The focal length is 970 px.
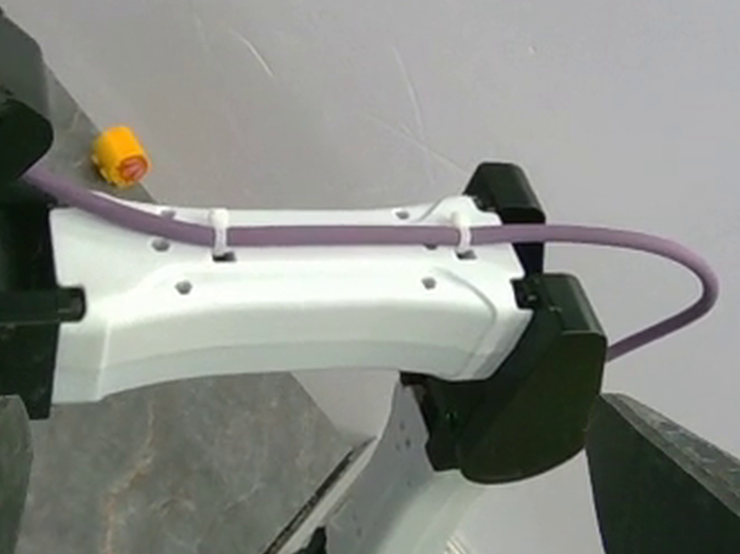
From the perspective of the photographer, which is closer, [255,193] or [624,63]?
[624,63]

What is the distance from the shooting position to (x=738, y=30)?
788 mm

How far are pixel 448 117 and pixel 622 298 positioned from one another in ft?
0.737

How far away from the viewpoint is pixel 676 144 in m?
0.825

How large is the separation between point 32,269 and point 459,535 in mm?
754

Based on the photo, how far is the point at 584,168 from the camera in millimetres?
855

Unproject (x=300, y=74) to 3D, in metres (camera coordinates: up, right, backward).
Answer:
(0.191, -0.067, -0.917)

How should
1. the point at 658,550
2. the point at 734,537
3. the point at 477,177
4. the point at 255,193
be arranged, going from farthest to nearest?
the point at 255,193 → the point at 477,177 → the point at 658,550 → the point at 734,537

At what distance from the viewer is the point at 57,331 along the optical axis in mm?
300

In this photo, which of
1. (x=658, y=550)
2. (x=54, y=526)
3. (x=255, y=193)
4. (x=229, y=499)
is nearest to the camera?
(x=658, y=550)

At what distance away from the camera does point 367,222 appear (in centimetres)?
37.3

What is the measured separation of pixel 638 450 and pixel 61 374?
232mm

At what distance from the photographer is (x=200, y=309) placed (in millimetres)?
325

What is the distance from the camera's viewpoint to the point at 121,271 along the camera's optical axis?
0.319m

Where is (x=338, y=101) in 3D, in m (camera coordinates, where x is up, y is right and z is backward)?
(0.165, -0.031, -0.912)

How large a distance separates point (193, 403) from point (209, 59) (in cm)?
34.4

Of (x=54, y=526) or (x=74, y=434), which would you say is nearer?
(x=54, y=526)

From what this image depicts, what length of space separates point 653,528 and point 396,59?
31.31 inches

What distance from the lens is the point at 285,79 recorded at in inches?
36.30

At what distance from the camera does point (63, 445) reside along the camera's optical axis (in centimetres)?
68.7

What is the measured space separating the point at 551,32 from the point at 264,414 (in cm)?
42.1

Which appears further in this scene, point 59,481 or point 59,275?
point 59,481

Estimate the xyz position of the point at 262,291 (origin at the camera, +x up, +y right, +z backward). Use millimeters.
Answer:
(-5, -38, -335)
